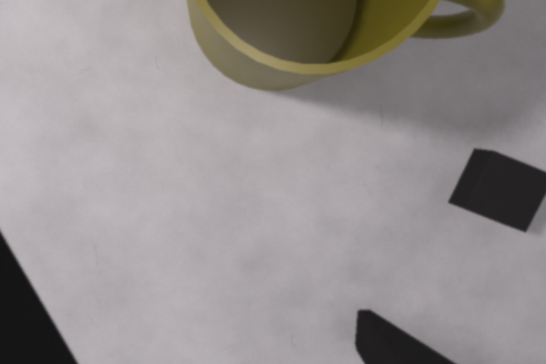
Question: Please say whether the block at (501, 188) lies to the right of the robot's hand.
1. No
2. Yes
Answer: 2. Yes

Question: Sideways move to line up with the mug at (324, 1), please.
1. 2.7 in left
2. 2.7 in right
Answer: 2. 2.7 in right

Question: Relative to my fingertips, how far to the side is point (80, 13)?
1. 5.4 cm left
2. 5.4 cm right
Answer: 1. 5.4 cm left

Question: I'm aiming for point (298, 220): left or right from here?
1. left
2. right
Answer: 2. right

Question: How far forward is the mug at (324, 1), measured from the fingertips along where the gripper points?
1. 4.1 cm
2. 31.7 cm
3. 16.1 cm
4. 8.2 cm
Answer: 3. 16.1 cm

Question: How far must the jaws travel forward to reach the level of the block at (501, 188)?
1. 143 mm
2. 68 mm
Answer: 1. 143 mm

